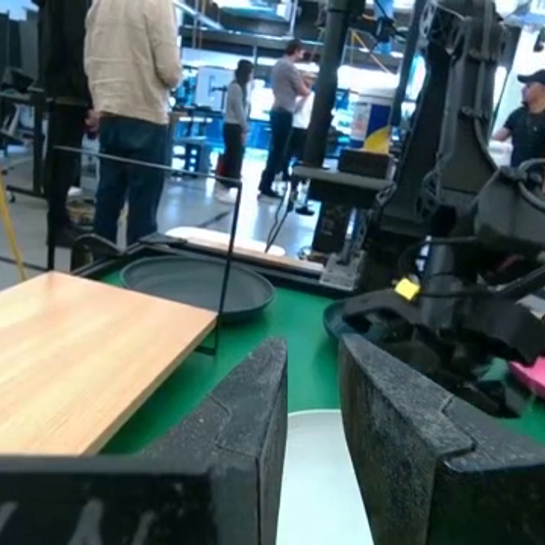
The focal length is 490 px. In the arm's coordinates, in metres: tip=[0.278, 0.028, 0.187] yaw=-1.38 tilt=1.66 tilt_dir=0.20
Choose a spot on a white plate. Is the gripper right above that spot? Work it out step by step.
White plate: at (321, 516)
Going straight down, the gripper lands: below the image
Offset right in the image ≈ 0.056 m
Offset up in the image ≈ 0.181 m
Image right, in the arm's axes = (cos(yaw), sin(yaw)) = (cos(-1.38), sin(-1.38)) = (0.190, -0.982)
Image up, in the arm's axes = (-sin(yaw), cos(yaw)) = (0.982, 0.190)
Move = offset right · image right + offset up · image up = 0.056 · (0.190, -0.982) + 0.181 · (0.982, 0.190) = (0.188, -0.021) m
New position = tip + move = (0.278, 0.028) + (0.188, -0.021) = (0.466, 0.007) m
Length of the move = √(0.188² + (-0.021)²) = 0.189 m
Lined up (within 0.02 m)? 0.189 ≥ 0.02, so no
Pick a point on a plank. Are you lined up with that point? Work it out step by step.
Plank: at (15, 377)
Going straight down, the gripper lands: below the image
Offset right in the image ≈ -0.178 m
Offset up in the image ≈ 0.230 m
Image right, in the arm's axes = (cos(yaw), sin(yaw)) = (cos(-1.38), sin(-1.38)) = (0.190, -0.982)
Image up, in the arm's axes = (-sin(yaw), cos(yaw)) = (0.982, 0.190)
Move = offset right · image right + offset up · image up = -0.178 · (0.190, -0.982) + 0.230 · (0.982, 0.190) = (0.192, 0.218) m
New position = tip + move = (0.278, 0.028) + (0.192, 0.218) = (0.470, 0.246) m
Length of the move = √(0.192² + 0.218²) = 0.290 m
Lined up (within 0.02 m)? 0.290 ≥ 0.02, so no
